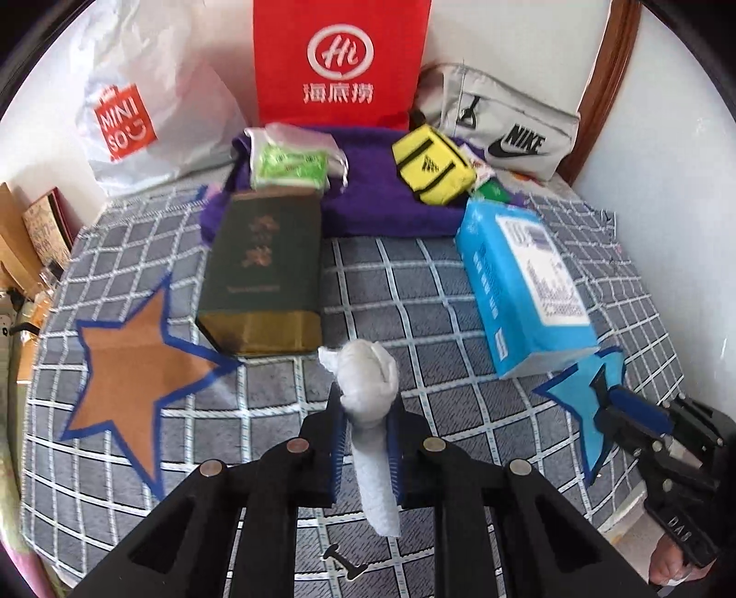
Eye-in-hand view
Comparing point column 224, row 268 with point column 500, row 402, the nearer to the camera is point column 224, row 268.
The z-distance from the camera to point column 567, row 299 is 19 centimeters.
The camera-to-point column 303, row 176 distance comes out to 25 centimeters.
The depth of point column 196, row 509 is 5 centimeters.
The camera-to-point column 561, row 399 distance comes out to 20 centimeters.
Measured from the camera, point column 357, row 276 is 24 centimeters away.
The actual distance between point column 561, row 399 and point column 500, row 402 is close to 7 centimeters.
